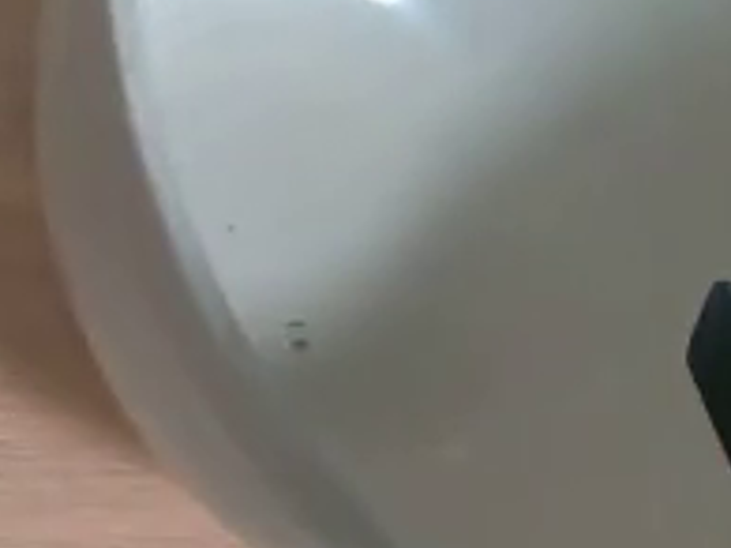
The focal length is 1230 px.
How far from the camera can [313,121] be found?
7.76 inches

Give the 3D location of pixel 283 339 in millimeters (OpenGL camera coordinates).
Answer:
(-13, -10, -191)

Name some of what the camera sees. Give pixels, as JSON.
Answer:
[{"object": "deep white ribbed bowl", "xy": [507, 219]}]

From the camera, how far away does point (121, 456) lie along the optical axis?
0.174 m

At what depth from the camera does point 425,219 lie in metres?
0.206

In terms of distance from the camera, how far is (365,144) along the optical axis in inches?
7.95

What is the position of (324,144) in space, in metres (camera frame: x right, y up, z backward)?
(-0.007, 0.020, -0.198)

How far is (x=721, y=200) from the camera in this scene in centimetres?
20.1

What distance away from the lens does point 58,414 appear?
0.554 feet

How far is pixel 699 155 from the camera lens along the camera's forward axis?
7.97 inches

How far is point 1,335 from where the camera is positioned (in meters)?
0.166
